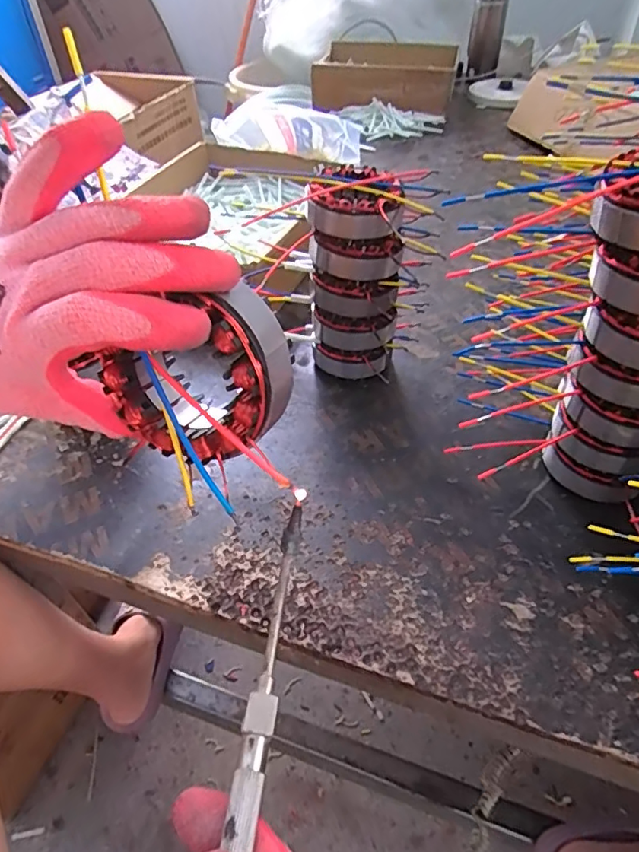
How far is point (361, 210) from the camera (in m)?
0.45
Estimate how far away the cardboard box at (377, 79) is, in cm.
119.1
